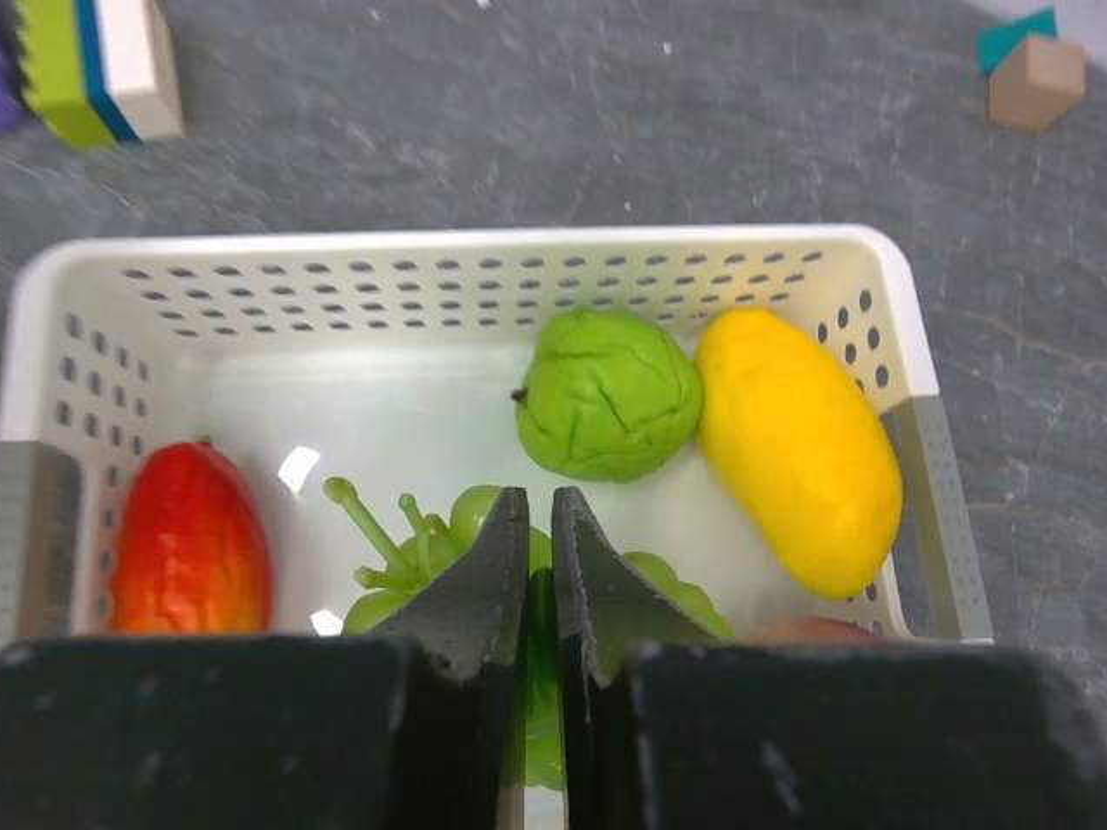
From the viewpoint of this photo, the food seen at column 791, row 436 is 0.254 m away.
The green fruit seen at column 607, row 398 and the white basket seen at column 327, row 350 sit about 0.129 m from each other.
The true length of the food seen at column 791, row 436, not its pixel size, is 0.109 m.
The food seen at column 791, row 436 is approximately 0.057 m in width.
